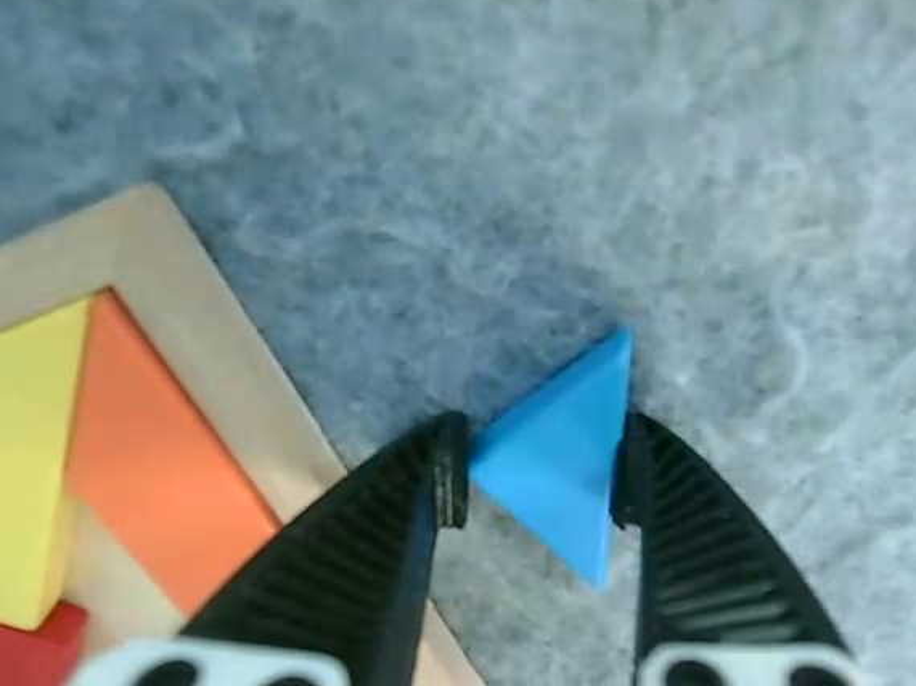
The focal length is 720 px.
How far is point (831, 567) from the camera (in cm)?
12.9
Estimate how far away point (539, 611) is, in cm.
13.5
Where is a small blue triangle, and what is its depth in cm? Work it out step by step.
Position in the image: (568, 413)
Edge pixels: (473, 443), (616, 459)
Size in the image = √((616 − 473)² + (459 − 443)²) = 144 px
True size ≈ 2.2 cm
Depth = focal length × true size / size in the image = 720 × 2.2 / 144 = 11.0 cm
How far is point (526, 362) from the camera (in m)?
0.111
